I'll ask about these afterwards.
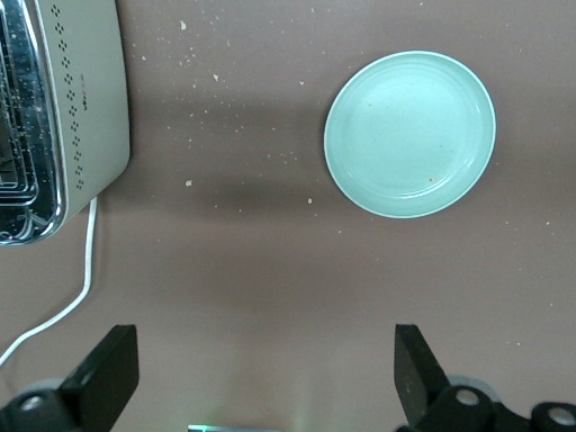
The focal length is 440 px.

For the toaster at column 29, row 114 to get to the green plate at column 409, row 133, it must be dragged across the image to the right.
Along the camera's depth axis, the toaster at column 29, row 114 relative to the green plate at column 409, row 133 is closer.
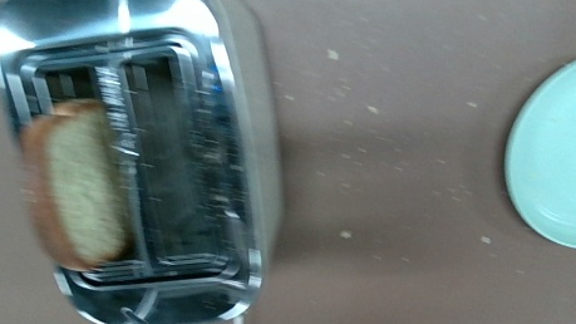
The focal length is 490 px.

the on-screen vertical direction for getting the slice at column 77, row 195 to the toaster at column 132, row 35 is up
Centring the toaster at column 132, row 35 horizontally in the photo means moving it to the right.
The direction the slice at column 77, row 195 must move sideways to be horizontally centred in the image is right.
